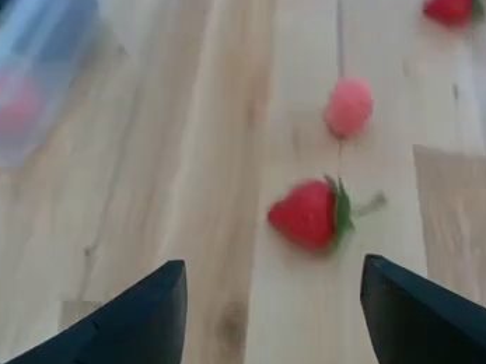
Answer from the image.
If you flipped this picture across its vertical axis, on which side of the small strawberry at pixel (311, 216) would the red strawberry at pixel (454, 7) be: left or right? Format: JSON
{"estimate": "left"}
If the screen darkens row by row starting at the bottom, which of the small strawberry at pixel (311, 216) or the red strawberry at pixel (454, 7) goes dark first? Format: JSON
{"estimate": "the small strawberry"}
If the small strawberry at pixel (311, 216) and the red strawberry at pixel (454, 7) are sorted by x with reverse=True, which ends up last, the red strawberry at pixel (454, 7) or the small strawberry at pixel (311, 216)? Format: JSON
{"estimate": "the small strawberry"}
